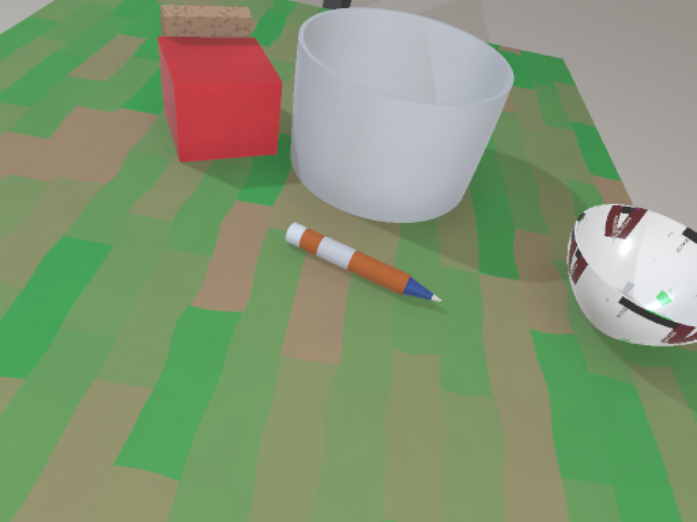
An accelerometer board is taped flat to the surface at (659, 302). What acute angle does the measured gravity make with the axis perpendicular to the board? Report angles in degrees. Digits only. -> 48
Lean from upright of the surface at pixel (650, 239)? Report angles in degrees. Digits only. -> 22
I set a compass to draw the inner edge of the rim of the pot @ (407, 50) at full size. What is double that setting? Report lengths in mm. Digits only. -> 180
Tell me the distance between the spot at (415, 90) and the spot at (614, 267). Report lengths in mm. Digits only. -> 270
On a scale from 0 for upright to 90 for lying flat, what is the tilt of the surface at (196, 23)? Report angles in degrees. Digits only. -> 16
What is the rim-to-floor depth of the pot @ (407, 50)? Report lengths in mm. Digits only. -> 114
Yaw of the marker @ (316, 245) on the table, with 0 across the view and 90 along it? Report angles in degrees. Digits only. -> 26
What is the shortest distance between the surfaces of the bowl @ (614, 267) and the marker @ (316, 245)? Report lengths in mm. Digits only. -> 99
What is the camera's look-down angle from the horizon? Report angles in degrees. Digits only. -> 44
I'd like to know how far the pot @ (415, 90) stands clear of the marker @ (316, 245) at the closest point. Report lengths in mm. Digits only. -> 52
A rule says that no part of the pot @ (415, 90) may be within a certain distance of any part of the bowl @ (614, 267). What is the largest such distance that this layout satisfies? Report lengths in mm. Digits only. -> 99
